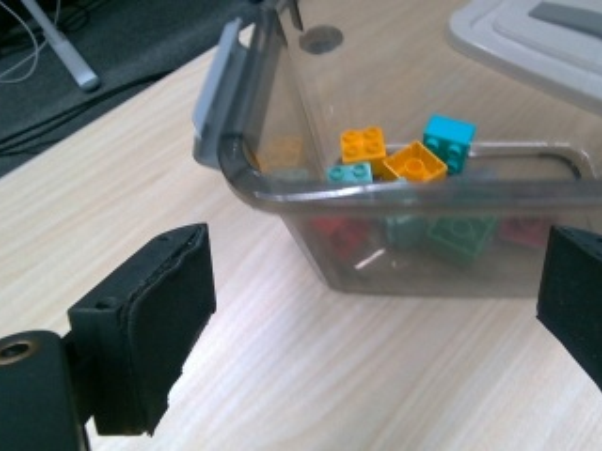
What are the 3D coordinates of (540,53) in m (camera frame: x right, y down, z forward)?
(0.207, -0.149, 0.331)

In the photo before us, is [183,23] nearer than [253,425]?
No

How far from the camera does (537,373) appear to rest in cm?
21.4

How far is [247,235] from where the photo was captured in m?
0.302

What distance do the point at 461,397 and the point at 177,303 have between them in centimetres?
19.2

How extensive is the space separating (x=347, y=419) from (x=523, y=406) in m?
0.096

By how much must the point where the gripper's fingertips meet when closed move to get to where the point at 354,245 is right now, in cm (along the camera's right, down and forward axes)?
(0.6, 0.2, 8.5)

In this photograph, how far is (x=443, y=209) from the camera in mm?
139

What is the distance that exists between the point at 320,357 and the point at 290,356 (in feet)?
0.061

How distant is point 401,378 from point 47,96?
177.0cm

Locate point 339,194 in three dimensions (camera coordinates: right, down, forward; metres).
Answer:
(0.014, -0.011, 0.146)

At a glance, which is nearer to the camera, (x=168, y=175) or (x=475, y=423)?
(x=475, y=423)

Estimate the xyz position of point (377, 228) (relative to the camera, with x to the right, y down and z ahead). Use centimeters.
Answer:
(3.4, 0.1, 18.0)

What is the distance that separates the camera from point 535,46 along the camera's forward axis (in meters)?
0.334

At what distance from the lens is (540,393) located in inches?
8.21

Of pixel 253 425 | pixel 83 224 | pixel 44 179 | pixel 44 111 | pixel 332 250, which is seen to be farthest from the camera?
pixel 44 111

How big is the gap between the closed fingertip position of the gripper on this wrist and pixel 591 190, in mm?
80

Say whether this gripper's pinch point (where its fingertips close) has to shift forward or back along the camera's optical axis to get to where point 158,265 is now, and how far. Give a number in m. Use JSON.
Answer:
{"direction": "back", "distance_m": 0.033}

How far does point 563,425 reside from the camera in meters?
0.198

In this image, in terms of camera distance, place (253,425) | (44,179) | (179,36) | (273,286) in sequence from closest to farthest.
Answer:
(253,425), (273,286), (44,179), (179,36)

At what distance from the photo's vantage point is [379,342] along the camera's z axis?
9.51 inches

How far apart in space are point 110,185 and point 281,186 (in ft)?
0.847

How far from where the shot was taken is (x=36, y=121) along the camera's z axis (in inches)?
59.83

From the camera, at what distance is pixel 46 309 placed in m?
0.302

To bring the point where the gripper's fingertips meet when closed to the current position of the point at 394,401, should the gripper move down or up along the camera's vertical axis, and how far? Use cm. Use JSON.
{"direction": "down", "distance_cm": 9.0}

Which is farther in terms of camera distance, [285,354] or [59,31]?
[59,31]
